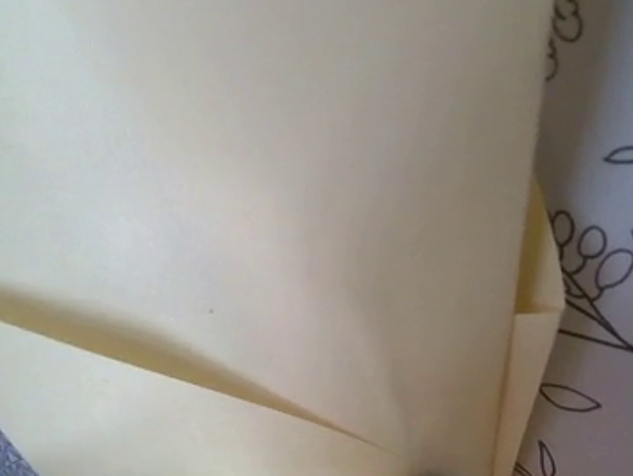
Operator: What's farther from the viewpoint: point (88, 54) or point (592, 278)?
(A) point (592, 278)
(B) point (88, 54)
Robot: B
Operator: camera to point (362, 20) distance pls
(A) 67 millimeters
(B) 113 millimeters
Robot: A
Operator: What depth would a depth sensor at the camera report for point (523, 231)?
(A) 32 millimeters
(B) 63 millimeters
Robot: B
Operator: Would point (624, 412) be farther from the viewpoint than point (183, 111)?
(A) Yes
(B) No
Robot: B
Operator: From this vantage point, how far off is point (233, 99)?
(A) 82 millimeters
(B) 39 millimeters
Robot: A
Operator: How far are point (88, 54) and point (624, 412) from each other?
(A) 78 millimeters
(B) 31 millimeters
(C) 122 millimeters
(D) 49 millimeters
Robot: A
Operator: need distance point (592, 278) to point (523, 231)
Robot: 8 millimeters
